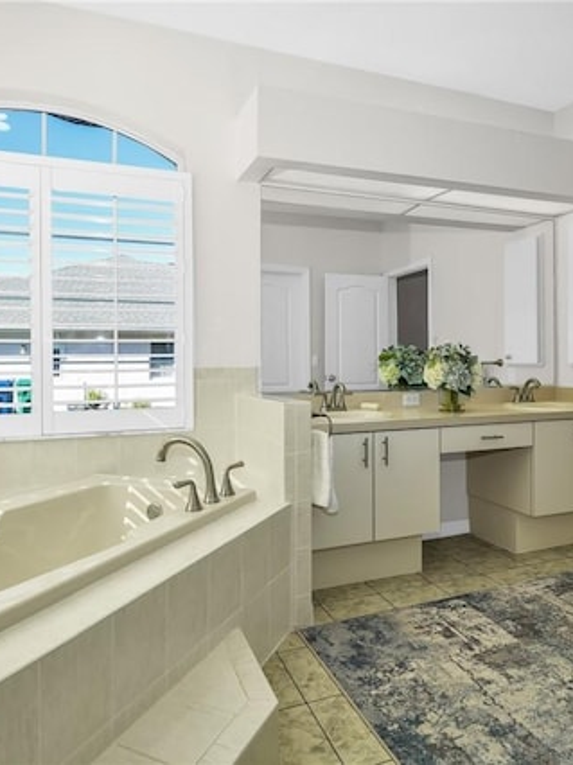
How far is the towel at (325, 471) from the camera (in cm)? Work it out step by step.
Edge pixels: (324, 430), (325, 512)
True size ≈ 35.3 cm
Apparent size = √((325 − 324)² + (512 − 430)²) = 82 px
Focal length ≈ 560 px
Distance = focal length × true size ÷ apparent size = 560 × 35.3 ÷ 82 = 241.1 cm
